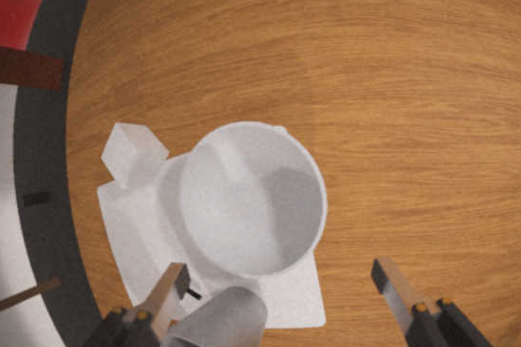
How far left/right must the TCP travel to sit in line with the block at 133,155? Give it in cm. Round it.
From here, 14cm to the left.
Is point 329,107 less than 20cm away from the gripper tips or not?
Yes.
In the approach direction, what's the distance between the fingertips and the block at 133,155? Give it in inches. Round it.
I'd say 4in.
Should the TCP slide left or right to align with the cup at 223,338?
Should be left.
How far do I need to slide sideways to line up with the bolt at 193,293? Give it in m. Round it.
That's 0.10m to the left.
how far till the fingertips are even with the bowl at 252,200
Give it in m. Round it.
The bowl at 252,200 is 0.11m ahead.
